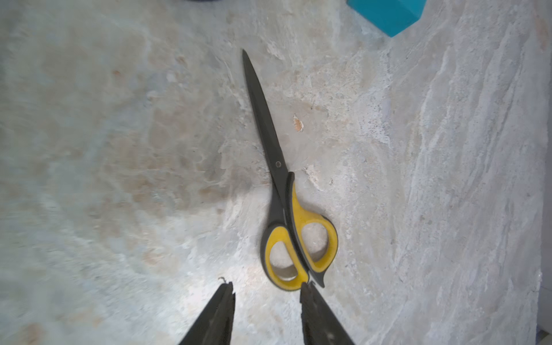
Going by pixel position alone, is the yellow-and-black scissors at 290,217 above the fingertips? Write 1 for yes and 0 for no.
1
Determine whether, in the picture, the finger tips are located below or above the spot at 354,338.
above
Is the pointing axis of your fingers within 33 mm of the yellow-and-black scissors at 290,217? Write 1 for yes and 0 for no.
1
